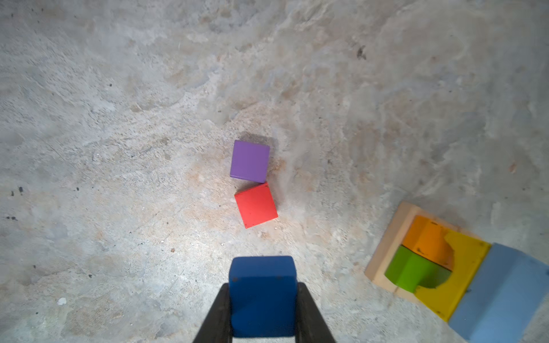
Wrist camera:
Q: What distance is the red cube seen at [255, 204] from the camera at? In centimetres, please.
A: It's about 16.4 centimetres away.
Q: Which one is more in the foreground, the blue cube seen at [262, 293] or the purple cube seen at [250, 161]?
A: The blue cube is closer to the camera.
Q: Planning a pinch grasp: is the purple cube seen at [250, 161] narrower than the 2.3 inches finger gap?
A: Yes
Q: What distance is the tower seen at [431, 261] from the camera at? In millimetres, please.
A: The depth is 159 millimetres.
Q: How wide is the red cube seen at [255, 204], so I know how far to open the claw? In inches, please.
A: 1.2 inches, roughly.
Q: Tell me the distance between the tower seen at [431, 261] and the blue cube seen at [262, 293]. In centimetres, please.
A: Somewhere around 15.8 centimetres.
